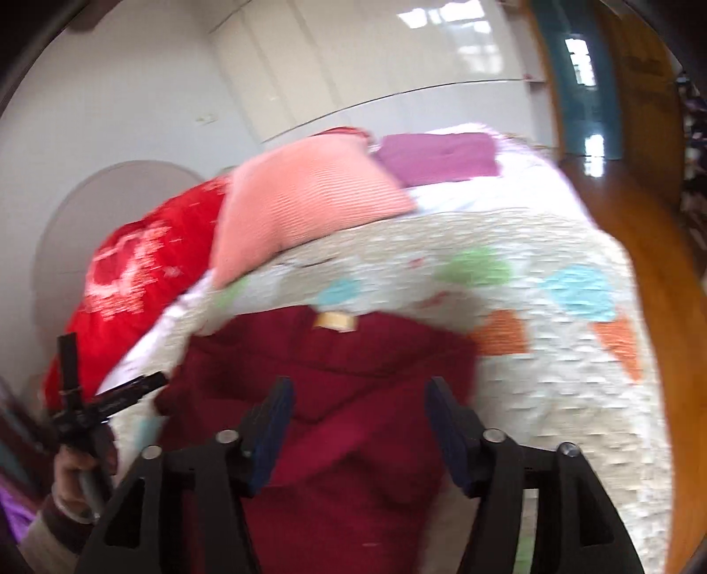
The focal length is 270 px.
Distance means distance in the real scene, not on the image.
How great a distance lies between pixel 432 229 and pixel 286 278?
0.24 metres

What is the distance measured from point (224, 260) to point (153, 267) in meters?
0.24

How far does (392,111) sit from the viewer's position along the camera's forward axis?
144.1 centimetres

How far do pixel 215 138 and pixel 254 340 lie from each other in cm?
206.2

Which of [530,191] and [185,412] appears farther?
[530,191]

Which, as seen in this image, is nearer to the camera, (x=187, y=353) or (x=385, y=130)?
(x=187, y=353)

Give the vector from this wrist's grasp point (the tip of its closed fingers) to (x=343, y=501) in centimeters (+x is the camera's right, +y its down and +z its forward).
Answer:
(-0.9, 9.9, 3.3)

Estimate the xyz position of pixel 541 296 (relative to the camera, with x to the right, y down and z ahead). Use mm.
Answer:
(195, -18, 237)

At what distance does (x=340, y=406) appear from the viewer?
231 mm

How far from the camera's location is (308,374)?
27.5cm

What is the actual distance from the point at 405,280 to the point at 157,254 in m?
0.59

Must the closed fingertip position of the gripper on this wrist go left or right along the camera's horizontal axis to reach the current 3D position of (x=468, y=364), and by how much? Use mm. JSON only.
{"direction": "right", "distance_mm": 90}

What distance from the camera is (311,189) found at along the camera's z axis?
0.43 meters

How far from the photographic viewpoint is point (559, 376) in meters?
0.17

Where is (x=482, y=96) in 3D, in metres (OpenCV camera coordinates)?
(0.795, -1.353, 1.155)

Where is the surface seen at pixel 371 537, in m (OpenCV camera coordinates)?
(0.011, 0.154, 0.140)

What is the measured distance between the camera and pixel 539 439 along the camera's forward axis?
0.15m

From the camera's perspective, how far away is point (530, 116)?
1.13 m

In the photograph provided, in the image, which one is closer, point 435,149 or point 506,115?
point 435,149

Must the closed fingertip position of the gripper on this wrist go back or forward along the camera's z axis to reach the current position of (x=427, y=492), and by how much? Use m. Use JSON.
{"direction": "forward", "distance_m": 0.024}

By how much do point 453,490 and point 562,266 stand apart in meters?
0.27

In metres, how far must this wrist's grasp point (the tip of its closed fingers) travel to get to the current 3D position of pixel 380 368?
0.12

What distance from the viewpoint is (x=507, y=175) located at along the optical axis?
45.1cm

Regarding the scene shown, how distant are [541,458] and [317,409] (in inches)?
8.13

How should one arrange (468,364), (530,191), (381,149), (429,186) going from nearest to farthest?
(468,364) < (530,191) < (429,186) < (381,149)

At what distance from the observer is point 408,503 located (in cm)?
15.1

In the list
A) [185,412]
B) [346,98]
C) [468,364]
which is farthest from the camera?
[346,98]
